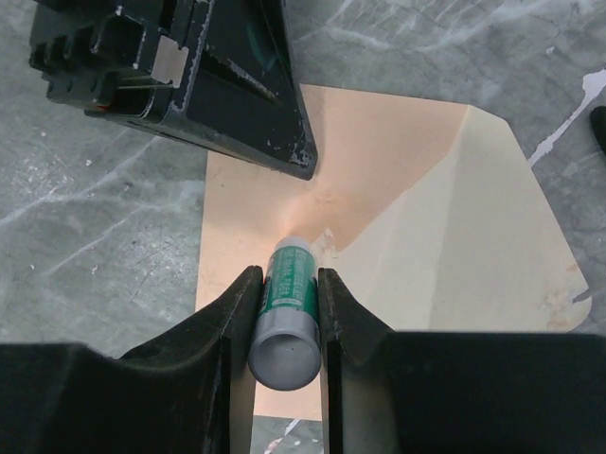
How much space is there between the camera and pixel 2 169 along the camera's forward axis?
0.19 meters

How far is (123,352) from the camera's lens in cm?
20.4

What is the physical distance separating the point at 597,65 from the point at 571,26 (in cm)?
2.1

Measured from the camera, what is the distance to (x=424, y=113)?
18.1 centimetres

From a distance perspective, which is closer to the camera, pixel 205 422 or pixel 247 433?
pixel 205 422

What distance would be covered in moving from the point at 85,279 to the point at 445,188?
17.5cm

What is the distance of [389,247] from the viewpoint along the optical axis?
7.54 inches

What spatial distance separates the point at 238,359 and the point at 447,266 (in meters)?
0.13

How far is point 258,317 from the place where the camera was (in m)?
0.13

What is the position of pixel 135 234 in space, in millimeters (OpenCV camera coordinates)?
(-78, 3, 193)

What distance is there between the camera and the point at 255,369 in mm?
111

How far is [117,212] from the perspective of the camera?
19.1 cm

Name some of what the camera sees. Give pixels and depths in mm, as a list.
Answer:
- green-labelled glue stick [289, 312]: 116 mm

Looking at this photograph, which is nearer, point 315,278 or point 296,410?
point 315,278

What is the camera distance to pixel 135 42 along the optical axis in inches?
3.43

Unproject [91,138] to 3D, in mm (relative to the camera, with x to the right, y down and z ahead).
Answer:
(-95, -40, 185)

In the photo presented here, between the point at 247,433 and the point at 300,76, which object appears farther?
the point at 300,76

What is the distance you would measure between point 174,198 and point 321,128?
74 millimetres
